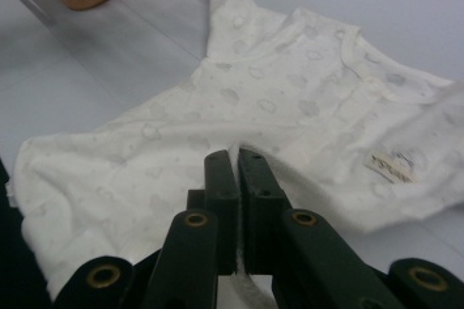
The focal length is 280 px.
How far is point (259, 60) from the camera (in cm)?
28.3
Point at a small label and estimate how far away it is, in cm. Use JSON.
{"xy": [381, 163], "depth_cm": 20.0}
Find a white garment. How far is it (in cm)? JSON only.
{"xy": [293, 92], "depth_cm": 25.8}
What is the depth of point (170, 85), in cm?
27.5
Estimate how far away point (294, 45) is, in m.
0.292
